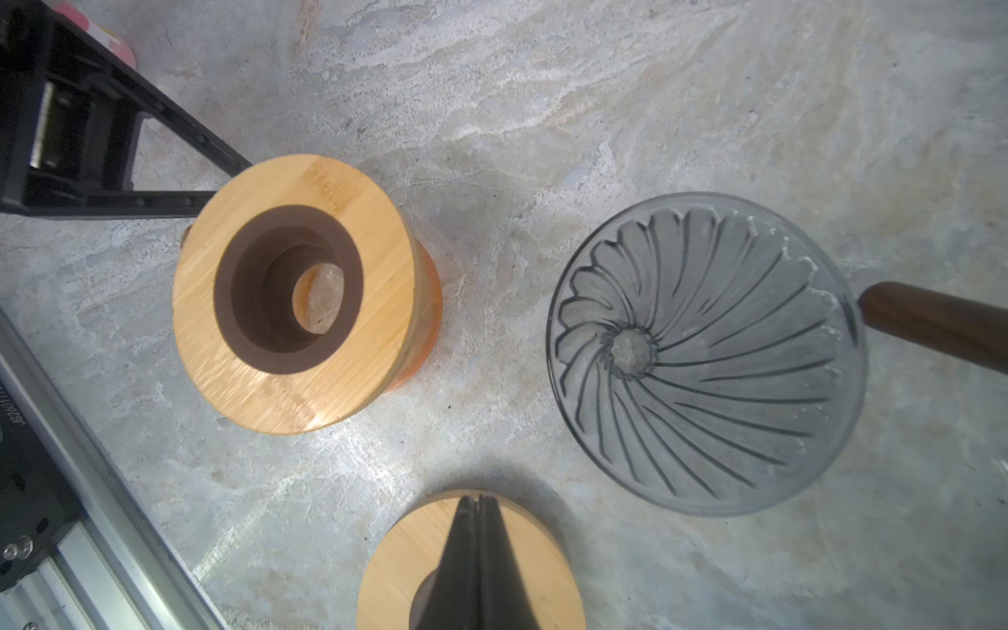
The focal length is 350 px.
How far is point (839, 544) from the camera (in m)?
0.19
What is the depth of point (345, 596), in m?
0.21
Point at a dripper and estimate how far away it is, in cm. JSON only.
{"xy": [704, 355], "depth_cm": 17.4}
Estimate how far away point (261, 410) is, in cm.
13.0
